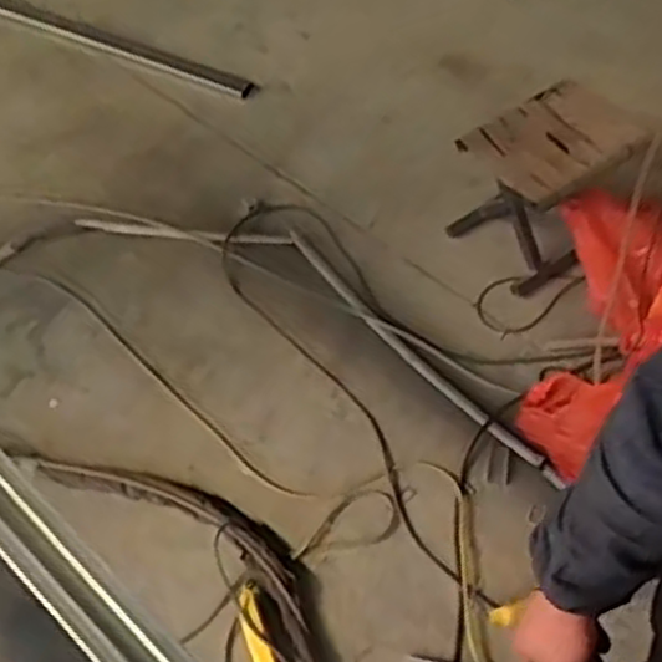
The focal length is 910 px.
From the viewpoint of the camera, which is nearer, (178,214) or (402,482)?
(402,482)

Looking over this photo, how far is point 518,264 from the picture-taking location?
74.09 inches

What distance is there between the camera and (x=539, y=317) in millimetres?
1800

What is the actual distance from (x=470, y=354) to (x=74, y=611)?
112.1cm

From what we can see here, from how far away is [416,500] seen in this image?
163.0cm

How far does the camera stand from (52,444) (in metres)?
1.719

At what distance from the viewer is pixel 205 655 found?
4.885 ft

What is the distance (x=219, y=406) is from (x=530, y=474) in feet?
1.969

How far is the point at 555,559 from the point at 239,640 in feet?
3.085

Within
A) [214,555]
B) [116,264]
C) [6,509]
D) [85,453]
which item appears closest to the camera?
[6,509]

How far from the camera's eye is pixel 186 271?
1919 mm

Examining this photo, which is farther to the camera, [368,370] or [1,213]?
[1,213]

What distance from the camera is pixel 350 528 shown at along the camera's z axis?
1606 millimetres

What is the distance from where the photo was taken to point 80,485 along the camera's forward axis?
5.419 ft

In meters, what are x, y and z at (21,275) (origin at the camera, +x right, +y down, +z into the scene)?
(-0.628, -0.112, 1.908)

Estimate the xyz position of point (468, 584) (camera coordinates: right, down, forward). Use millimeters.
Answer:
(233, 430, 1523)

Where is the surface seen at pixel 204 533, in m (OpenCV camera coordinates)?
(-0.219, 0.353, 1.595)

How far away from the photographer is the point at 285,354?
71.14 inches

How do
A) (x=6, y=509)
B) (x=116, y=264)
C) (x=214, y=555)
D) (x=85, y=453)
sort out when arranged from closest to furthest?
(x=6, y=509)
(x=214, y=555)
(x=85, y=453)
(x=116, y=264)

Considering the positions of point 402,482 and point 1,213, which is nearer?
point 402,482

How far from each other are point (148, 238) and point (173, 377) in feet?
1.096

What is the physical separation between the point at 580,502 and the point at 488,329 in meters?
1.202

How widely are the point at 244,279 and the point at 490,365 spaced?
0.534 metres
